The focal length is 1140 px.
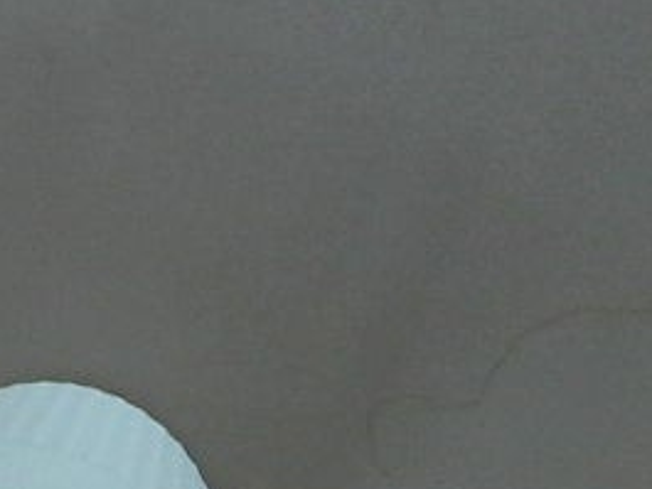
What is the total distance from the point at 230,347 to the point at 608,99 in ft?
0.33

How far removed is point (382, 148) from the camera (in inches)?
10.08

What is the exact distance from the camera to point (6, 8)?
0.801 ft

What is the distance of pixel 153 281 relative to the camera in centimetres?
25.5

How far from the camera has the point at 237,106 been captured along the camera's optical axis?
0.826 ft

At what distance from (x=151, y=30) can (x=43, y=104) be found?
0.03m

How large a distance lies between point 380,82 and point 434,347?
6.0cm

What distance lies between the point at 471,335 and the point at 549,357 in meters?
0.02

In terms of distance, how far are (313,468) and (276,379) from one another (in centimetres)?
2.1

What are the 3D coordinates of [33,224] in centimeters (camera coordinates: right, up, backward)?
(-6.5, 0.4, -25.1)

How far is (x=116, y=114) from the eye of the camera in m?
0.25

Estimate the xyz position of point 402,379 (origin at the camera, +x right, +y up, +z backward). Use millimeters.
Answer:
(16, -30, -263)

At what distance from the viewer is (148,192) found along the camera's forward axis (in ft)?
0.83

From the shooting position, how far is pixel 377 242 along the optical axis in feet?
0.85

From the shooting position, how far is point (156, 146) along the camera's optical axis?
9.89 inches

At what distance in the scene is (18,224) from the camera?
250mm

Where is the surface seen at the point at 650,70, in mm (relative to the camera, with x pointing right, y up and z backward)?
(70, 39, -260)

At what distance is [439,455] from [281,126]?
0.08 metres
